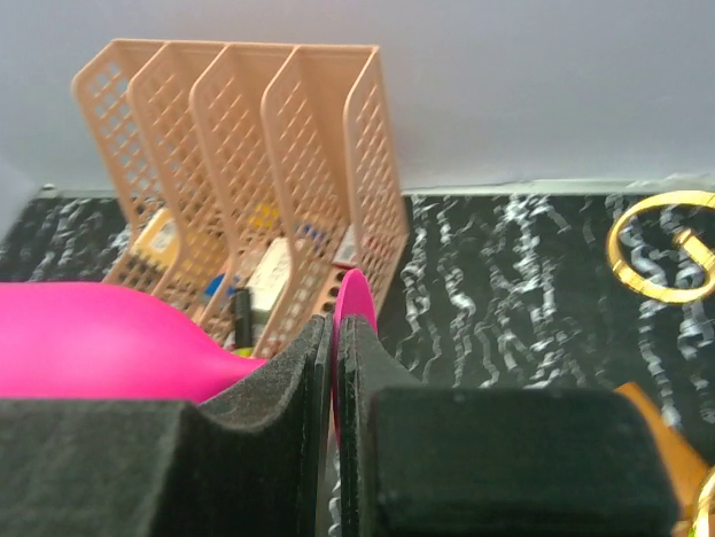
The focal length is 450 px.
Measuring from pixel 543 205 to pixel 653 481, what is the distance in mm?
628

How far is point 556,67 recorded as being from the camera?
508mm

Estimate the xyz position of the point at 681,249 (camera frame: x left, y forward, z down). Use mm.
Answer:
(-388, 532, -23)

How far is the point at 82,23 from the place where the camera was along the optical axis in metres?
0.563

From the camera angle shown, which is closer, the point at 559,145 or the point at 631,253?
the point at 631,253

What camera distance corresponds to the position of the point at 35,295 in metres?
0.173

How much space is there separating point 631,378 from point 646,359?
2.8cm

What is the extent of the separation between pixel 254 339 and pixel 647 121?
21.41 inches

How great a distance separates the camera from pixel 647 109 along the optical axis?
0.532 m

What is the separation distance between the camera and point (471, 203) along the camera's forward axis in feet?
2.072

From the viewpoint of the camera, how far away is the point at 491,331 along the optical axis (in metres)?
0.522

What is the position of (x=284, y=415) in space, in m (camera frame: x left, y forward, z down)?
(0.011, 0.068, 0.022)

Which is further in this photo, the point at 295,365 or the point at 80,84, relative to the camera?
the point at 80,84

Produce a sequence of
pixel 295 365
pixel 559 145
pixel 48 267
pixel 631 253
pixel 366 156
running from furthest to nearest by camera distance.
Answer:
pixel 48 267 > pixel 559 145 > pixel 631 253 > pixel 366 156 > pixel 295 365

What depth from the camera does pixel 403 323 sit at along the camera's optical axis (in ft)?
1.801

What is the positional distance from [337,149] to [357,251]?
13.7cm

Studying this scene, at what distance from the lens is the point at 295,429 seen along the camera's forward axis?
3.14 inches

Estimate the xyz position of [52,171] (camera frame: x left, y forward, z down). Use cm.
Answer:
(55.0, 81.0, -17.5)

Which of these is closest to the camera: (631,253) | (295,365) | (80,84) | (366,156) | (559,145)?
(295,365)

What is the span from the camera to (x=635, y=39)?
46.9cm

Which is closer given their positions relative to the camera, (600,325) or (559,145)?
(600,325)

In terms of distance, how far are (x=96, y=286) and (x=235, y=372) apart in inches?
2.72

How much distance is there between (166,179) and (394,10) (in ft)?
1.033
